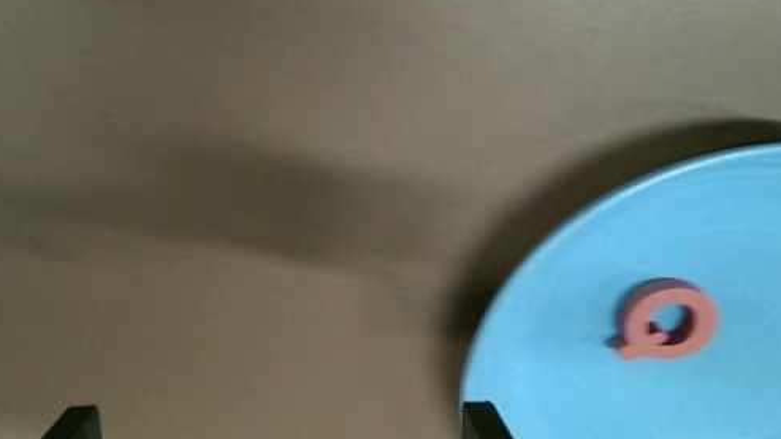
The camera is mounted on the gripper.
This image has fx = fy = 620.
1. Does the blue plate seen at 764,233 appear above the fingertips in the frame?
Yes
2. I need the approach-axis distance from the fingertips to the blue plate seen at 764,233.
Approx. 55 mm
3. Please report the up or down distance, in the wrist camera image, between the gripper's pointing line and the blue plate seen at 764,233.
Up by 37 mm
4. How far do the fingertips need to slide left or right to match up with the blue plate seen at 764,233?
Right by 168 mm
